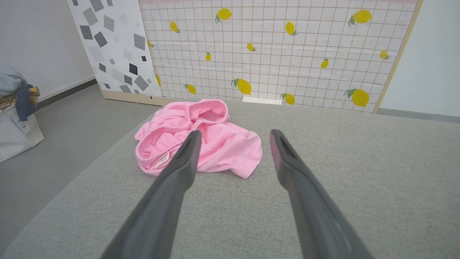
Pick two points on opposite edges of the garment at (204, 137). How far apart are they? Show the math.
Physical size ≈ 25.3 cm
Edge pixels: (134, 135), (261, 140)
Size in the image = sqrt((261 - 134)^2 + (140 - 135)^2) = 127 px
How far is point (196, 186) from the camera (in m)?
0.258
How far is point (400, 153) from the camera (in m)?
0.294
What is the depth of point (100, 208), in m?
0.243
